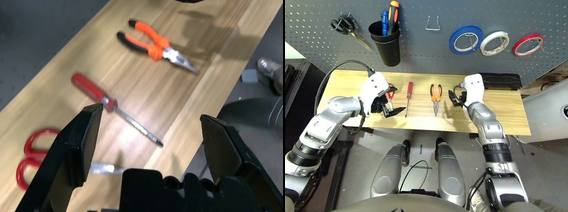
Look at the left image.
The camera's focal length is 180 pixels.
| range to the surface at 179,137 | 0.271 metres |
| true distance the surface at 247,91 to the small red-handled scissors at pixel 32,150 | 0.923 metres |
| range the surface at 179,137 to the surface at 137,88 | 0.106 metres |
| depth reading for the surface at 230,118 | 0.523 metres |
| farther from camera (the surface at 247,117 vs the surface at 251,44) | the surface at 247,117 |
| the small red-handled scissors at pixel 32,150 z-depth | 0.277 metres |
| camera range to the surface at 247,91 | 0.871 metres |
